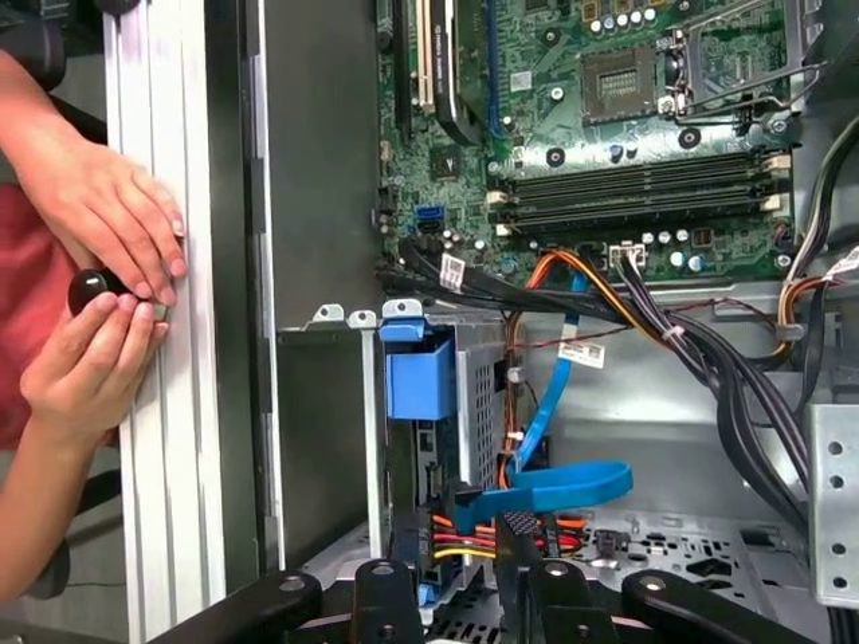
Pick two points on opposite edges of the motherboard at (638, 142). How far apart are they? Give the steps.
True size ≈ 24.4 cm
Edge pixels: (381, 142), (792, 142)
Size in the image = 792 - 381 = 411 px
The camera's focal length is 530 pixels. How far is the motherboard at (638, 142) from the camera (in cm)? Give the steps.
Depth = focal length × true size / size in the image = 530 × 24.4 / 411 = 31.5 cm
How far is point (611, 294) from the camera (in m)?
0.268
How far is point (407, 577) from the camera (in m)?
0.108
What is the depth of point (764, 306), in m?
0.294
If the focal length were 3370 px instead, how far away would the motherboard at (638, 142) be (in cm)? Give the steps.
Depth = focal length × true size / size in the image = 3370 × 24.4 / 411 = 200.1 cm
